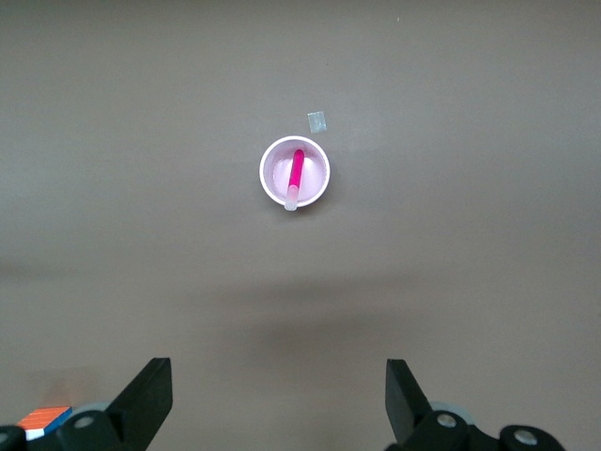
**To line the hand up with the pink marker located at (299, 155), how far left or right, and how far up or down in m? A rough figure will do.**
0.00 to the right and 0.14 up

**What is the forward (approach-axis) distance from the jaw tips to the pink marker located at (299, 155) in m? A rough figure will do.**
0.37

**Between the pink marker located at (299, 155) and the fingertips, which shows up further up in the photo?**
the pink marker located at (299, 155)

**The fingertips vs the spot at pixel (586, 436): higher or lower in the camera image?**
higher

